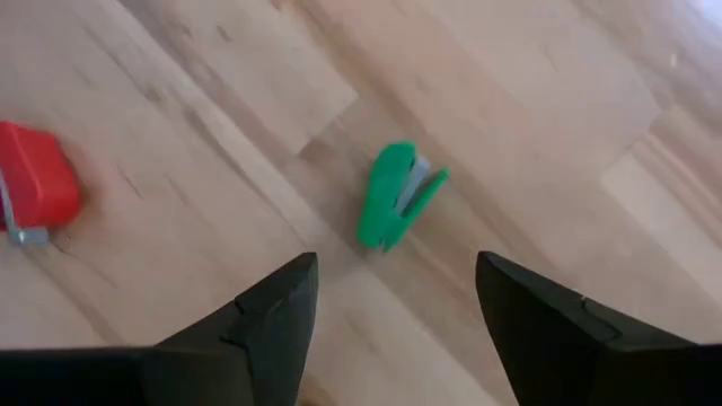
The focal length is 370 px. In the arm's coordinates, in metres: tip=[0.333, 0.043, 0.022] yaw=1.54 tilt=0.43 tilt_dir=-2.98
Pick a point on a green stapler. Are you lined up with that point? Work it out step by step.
Green stapler: at (397, 211)
Spot straight below the gripper: (401, 256)
Error right in the picture ≈ -0.002 m
Error up in the picture ≈ 0.017 m
Picture right, in the arm's axes = (cos(yaw), sin(yaw)) = (cos(1.54), sin(1.54)) = (0.031, 1.000)
Picture up, in the arm's axes = (-sin(yaw), cos(yaw)) = (-1.000, 0.031)
Move = error right · picture right + error up · picture up = -0.002 · (0.031, 1.000) + 0.017 · (-1.000, 0.031) = (-0.017, -0.001) m
Target = tip + move = (0.333, 0.043) + (-0.017, -0.001) = (0.316, 0.042) m
Length of the move = √((-0.017)² + (-0.001)²) = 0.017 m
Lined up (within 0.02 m)? 0.017 < 0.02, so yes
